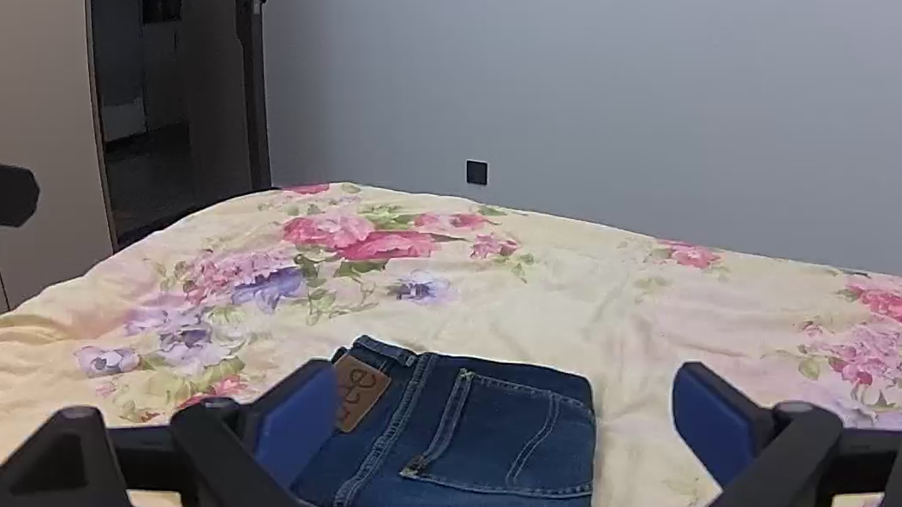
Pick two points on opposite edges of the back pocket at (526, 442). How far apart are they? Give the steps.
Actual span: about 13.2 cm
Edges: (439, 424), (593, 456)
Span in the image = sqrt((593 - 439)^2 + (456 - 424)^2) = 157 px
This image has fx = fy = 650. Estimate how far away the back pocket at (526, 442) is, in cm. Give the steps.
Distance from the camera = focal length * actual span / span in the image = 650 * 13.2 / 157 = 54.6 cm
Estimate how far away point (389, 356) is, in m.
0.576
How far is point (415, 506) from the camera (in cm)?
42.2
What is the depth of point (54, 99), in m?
1.583
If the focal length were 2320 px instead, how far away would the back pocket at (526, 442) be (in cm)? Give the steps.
Distance from the camera = focal length * actual span / span in the image = 2320 * 13.2 / 157 = 195.1 cm
